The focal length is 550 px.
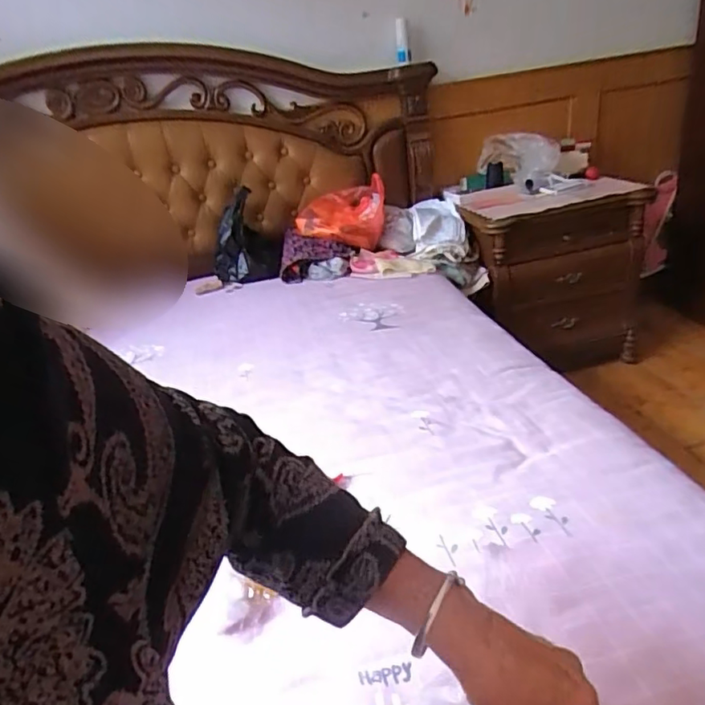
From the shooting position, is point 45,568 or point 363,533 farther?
point 363,533

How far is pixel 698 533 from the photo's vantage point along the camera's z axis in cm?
64.2

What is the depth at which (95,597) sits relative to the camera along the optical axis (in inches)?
8.47

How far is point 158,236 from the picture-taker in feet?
5.29

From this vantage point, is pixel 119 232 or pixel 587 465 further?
pixel 119 232

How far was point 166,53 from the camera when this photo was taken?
142.2cm

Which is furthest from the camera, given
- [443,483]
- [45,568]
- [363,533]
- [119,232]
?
[119,232]

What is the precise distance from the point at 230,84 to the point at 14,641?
1.54 meters

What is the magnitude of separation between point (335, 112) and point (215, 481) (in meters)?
1.42

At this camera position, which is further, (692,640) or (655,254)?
(655,254)

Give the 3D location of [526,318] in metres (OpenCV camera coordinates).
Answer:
(0.486, -0.095, 1.549)

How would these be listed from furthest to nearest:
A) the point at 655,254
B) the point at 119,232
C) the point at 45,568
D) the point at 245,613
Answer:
the point at 655,254, the point at 119,232, the point at 245,613, the point at 45,568

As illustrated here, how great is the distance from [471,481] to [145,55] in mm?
1297

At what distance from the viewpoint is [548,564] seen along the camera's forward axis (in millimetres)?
617

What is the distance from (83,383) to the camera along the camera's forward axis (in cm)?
22.9

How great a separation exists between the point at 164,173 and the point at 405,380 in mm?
974

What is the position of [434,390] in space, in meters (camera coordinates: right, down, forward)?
(0.143, 0.067, 0.970)

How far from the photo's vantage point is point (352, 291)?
1424 mm

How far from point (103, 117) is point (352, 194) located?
2.251ft

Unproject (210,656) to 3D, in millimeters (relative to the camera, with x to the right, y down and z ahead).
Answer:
(-149, 320, 572)

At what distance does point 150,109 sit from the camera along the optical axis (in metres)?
1.48

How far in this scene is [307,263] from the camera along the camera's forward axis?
4.863ft

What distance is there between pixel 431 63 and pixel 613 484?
132.1 centimetres
